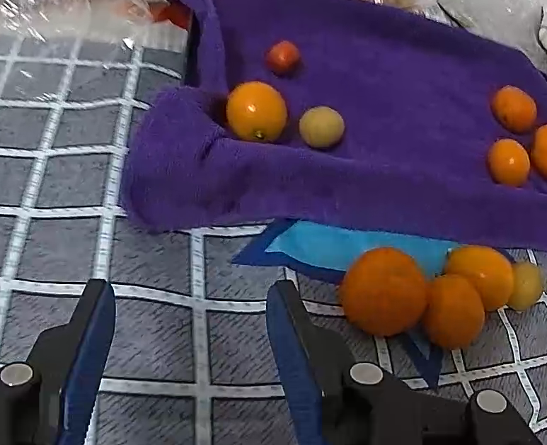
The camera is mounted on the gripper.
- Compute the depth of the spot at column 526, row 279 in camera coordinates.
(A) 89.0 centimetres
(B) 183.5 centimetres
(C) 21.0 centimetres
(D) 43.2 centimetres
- C
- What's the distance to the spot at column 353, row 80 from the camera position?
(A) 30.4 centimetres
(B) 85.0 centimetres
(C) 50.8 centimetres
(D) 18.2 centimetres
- A
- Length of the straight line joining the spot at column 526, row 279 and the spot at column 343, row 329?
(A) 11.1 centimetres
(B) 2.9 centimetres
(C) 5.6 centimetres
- A
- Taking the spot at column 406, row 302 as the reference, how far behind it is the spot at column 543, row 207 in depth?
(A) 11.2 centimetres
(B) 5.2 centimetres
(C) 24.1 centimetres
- B
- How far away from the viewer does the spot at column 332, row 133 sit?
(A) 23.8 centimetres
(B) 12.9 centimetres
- A
